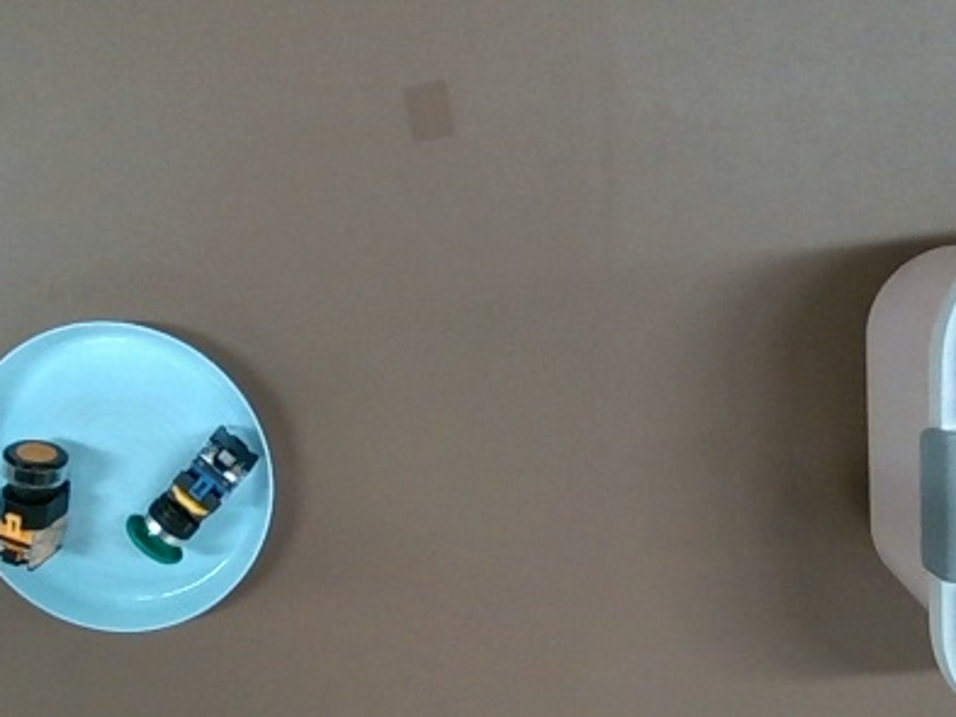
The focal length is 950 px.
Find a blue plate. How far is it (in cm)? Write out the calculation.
Position in the image: (120, 392)
Endpoints: (115, 324), (115, 630)
Apparent size = 630 − 324 = 306 px
True size ≈ 18.3 cm
Depth = focal length × true size ÷ apparent size = 950 × 18.3 ÷ 306 = 56.8 cm
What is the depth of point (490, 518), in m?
0.554
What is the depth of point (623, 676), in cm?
57.1
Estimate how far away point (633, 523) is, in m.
0.551
